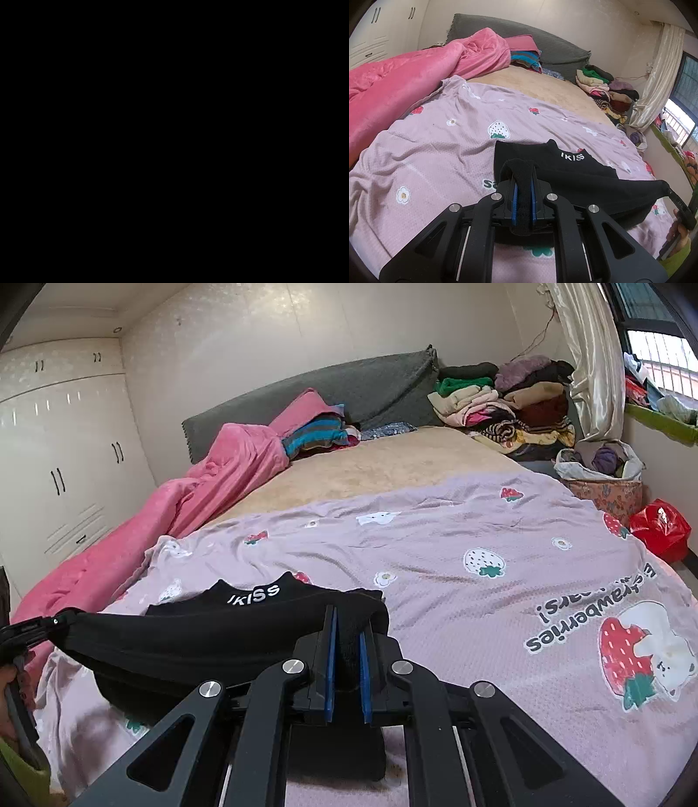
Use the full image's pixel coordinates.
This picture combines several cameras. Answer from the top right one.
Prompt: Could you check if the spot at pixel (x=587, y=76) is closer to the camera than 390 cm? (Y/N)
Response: Y.

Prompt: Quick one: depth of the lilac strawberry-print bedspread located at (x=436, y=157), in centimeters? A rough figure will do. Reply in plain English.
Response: Along the camera's viewing axis, the lilac strawberry-print bedspread located at (x=436, y=157) is 24 cm out.

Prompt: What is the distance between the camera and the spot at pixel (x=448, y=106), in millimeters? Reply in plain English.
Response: The spot at pixel (x=448, y=106) is at a depth of 400 mm.

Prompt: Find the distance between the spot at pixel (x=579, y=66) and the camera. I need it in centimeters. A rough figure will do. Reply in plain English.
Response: The z-distance from the camera to the spot at pixel (x=579, y=66) is 174 cm.

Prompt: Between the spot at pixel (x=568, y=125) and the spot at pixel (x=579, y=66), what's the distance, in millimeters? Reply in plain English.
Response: The real-world distance between the spot at pixel (x=568, y=125) and the spot at pixel (x=579, y=66) is approximately 1731 mm.

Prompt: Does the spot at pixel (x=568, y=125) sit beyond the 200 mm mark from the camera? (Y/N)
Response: Y.

